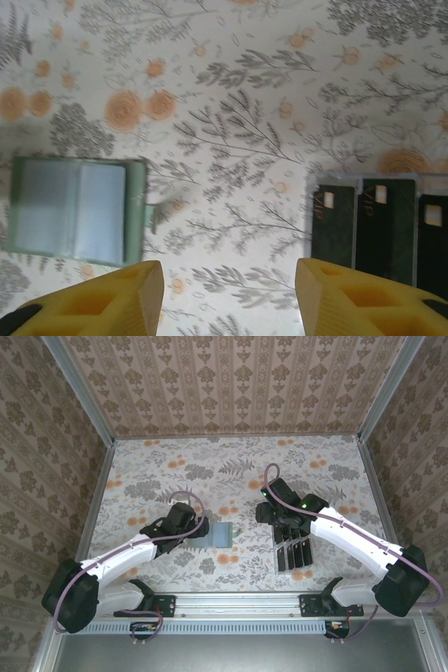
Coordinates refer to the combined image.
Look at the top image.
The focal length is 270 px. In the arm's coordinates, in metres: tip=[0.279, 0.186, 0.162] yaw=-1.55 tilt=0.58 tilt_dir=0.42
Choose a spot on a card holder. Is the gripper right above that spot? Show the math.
Card holder: pixel (73, 210)
Spot straight below the gripper: (270, 223)
Offset right in the picture: about -0.202 m
Offset up in the picture: about 0.011 m
Picture right, in the arm's axes = (cos(yaw), sin(yaw)) = (cos(-1.55), sin(-1.55)) = (0.021, -1.000)
Picture up, in the arm's axes = (-sin(yaw), cos(yaw)) = (1.000, 0.021)
Move = offset right * picture right + offset up * picture up = -0.202 * (0.021, -1.000) + 0.011 * (1.000, 0.021) = (0.007, 0.202) m
New position = tip + move = (0.279, 0.186) + (0.007, 0.202) = (0.286, 0.388) m
Distance to move = sqrt(0.007^2 + 0.202^2) = 0.202 m
Lined up (within 0.02 m)? 0.202 >= 0.02, so no
